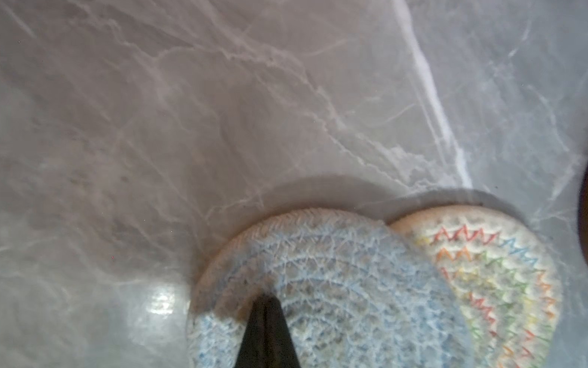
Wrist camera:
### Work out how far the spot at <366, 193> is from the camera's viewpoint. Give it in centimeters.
10.1 cm

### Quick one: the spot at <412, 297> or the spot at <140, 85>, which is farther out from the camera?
the spot at <412, 297>

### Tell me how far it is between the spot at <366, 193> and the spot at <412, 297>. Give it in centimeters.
3.7 cm

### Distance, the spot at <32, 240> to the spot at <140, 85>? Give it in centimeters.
6.5 cm

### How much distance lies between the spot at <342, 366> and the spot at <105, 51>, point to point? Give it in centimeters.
13.1 cm

